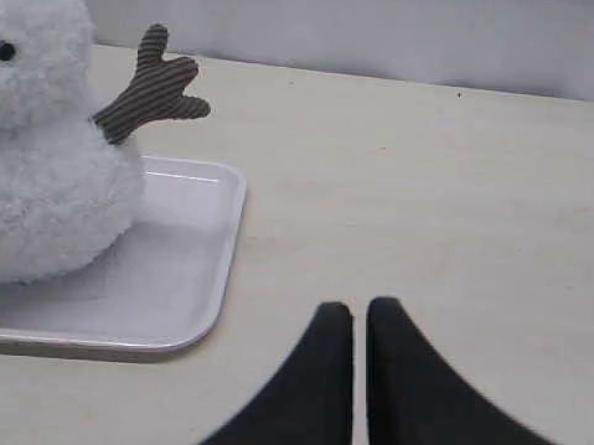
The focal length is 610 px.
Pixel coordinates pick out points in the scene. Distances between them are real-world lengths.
Between pixel (120, 400) and pixel (356, 350), the distance is 24.3 centimetres.
The estimated distance from pixel (97, 433) to pixel (403, 112) is 44.2 centimetres.
The camera sees pixel (403, 112) at a depth of 63.4 centimetres.
